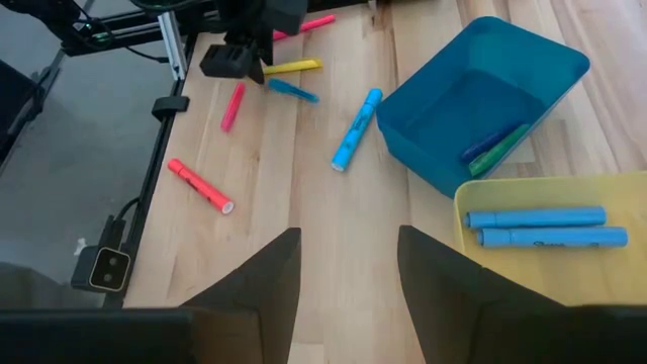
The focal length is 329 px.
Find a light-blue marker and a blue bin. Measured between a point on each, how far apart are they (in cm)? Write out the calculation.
Light-blue marker: at (357, 129), depth: about 39.9 cm
Blue bin: at (486, 101), depth: about 39.5 cm
Difference in the image plane: about 15.9 cm
Depth difference = 39.9 - 39.5 = 0.4 cm
Distance = sqrt(difference in the image plane^2 + depth difference^2) = sqrt(15.9^2 + 0.4^2) = 15.9 cm
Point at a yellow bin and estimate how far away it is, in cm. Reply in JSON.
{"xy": [546, 275], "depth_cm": 30.0}
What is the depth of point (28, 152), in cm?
184.0
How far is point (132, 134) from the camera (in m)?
1.721
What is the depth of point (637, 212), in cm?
30.3
